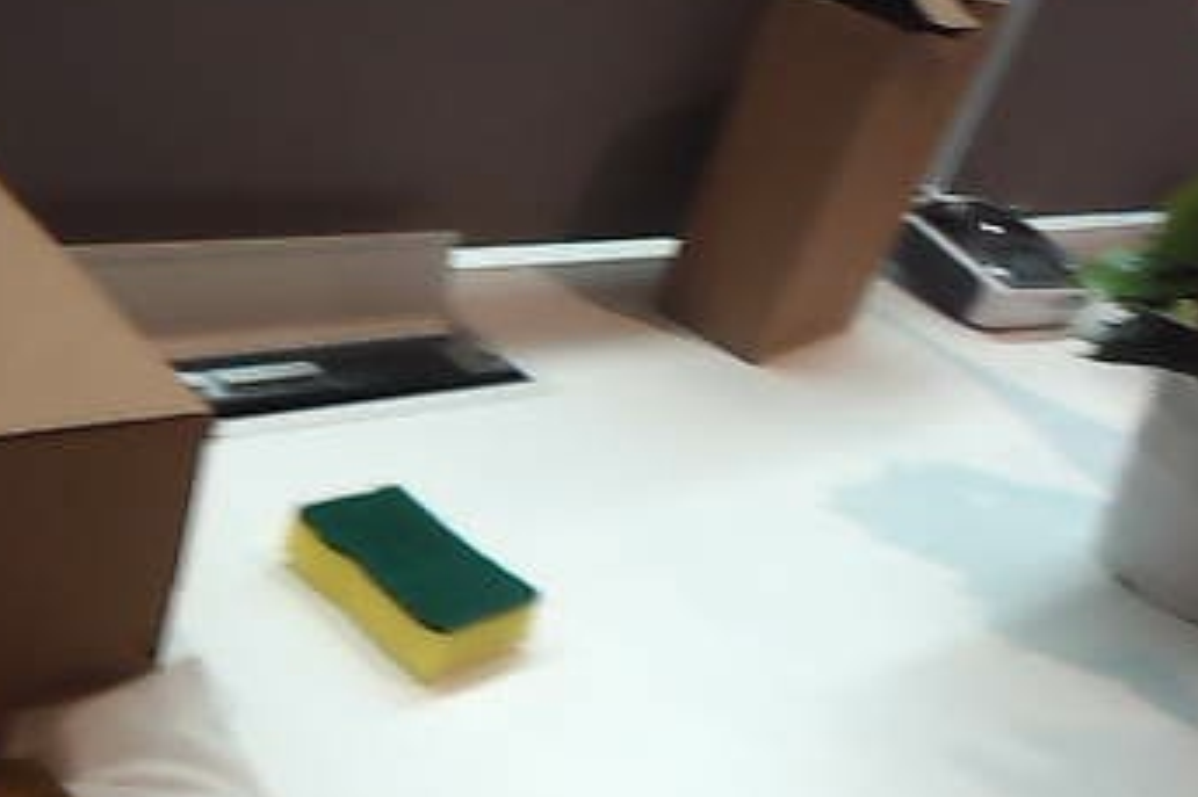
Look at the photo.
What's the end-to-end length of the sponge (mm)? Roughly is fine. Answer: 112 mm
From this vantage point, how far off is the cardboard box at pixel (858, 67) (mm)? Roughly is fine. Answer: 1004 mm
